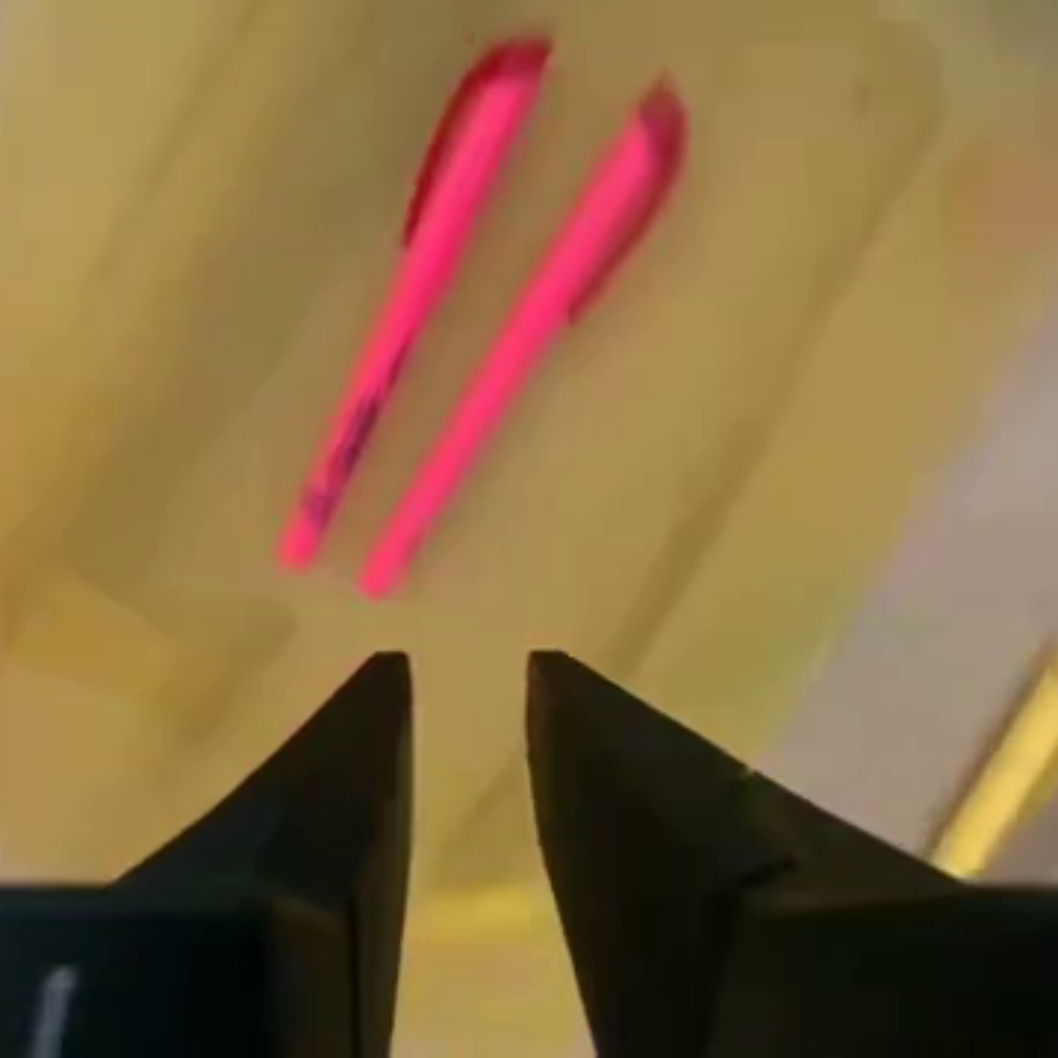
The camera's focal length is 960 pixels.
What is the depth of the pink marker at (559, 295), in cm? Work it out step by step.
Actual size: about 13.8 cm
Edges: (369, 591), (680, 107)
Size in the image = sqrt((680 - 369)^2 + (591 - 107)^2) = 575 px
Distance = focal length * actual size / size in the image = 960 * 13.8 / 575 = 23.0 cm
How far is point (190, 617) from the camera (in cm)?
26.2
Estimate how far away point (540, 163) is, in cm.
22.4
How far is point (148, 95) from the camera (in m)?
0.227
